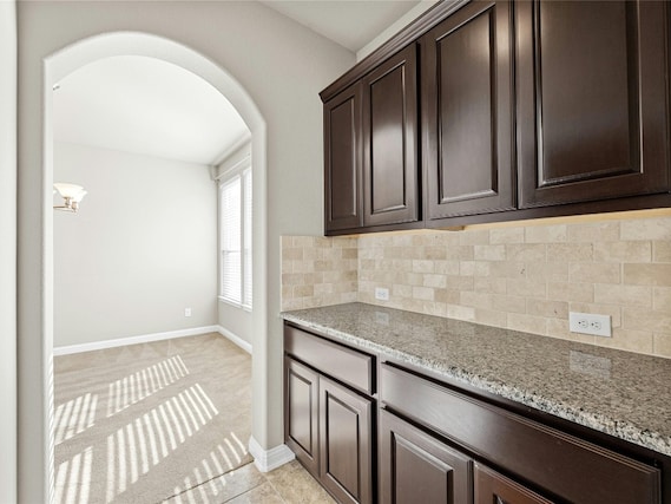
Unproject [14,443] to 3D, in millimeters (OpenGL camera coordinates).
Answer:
(-1310, -780, -1319)

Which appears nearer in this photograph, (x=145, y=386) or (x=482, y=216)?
(x=482, y=216)

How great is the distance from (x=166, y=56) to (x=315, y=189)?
1.13 m

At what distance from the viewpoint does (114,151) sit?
15.3 feet

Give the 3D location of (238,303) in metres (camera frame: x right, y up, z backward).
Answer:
(-1.41, -0.76, -4.70)

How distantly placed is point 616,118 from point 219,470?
255cm

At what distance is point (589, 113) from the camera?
3.39 feet

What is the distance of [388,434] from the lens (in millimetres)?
1314

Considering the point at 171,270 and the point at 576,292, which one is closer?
the point at 576,292

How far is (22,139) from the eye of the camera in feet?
4.51

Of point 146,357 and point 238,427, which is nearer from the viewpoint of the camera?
point 238,427

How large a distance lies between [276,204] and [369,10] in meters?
1.37

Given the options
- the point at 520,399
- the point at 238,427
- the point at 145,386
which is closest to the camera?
the point at 520,399

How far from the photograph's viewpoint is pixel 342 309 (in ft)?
6.91

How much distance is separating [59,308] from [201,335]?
1.84 metres

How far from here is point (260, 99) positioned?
2001mm

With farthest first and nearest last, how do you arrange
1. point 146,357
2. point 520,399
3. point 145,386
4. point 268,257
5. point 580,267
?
point 146,357 > point 145,386 > point 268,257 > point 580,267 > point 520,399

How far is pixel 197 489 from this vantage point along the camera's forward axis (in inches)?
71.7

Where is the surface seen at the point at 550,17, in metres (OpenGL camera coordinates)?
(0.75, 0.82, -1.12)

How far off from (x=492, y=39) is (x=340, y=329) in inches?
54.8

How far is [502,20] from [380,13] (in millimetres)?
1103

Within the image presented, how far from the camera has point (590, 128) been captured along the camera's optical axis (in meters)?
1.03

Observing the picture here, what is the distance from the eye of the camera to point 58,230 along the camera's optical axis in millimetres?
4267
